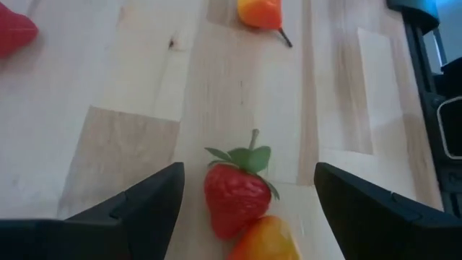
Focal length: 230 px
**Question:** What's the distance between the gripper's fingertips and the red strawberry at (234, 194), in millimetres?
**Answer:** approximately 16 millimetres

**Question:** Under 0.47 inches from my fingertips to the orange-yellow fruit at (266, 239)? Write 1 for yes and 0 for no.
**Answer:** 0

